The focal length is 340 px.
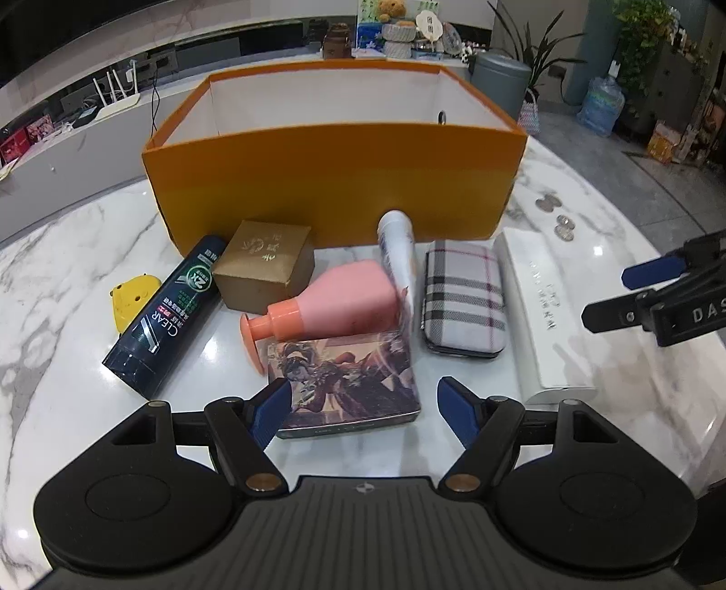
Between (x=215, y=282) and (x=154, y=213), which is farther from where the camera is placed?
(x=154, y=213)

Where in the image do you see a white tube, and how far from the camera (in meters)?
(399, 254), 0.222 meters

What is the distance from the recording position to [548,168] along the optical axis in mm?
420

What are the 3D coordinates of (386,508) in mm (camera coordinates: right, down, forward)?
(4, 37, 53)

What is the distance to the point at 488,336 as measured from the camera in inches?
8.62

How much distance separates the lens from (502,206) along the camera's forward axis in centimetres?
27.4

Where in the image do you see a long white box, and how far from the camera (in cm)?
[540,313], 22.1 cm

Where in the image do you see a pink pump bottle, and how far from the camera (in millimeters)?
(336, 304), 206 millimeters

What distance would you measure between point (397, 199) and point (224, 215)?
0.443ft

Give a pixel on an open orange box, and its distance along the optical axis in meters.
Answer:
(336, 182), 0.233 meters

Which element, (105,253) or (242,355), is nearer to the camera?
(242,355)

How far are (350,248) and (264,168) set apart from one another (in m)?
0.10

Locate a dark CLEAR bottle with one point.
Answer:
[168, 313]

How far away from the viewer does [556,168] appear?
424mm

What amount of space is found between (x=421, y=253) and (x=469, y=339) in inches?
3.96

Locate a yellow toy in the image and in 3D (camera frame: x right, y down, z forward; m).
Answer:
[134, 302], at (-0.181, -0.001, 0.221)

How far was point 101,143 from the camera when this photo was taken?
34.63 inches

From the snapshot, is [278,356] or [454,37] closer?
[278,356]

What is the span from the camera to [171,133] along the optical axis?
0.22 metres

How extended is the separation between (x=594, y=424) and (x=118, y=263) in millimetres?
374

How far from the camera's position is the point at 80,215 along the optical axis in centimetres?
32.2

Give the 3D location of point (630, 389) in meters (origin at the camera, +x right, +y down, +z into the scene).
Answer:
(0.219, 0.070, 0.210)

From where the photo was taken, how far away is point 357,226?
271 millimetres
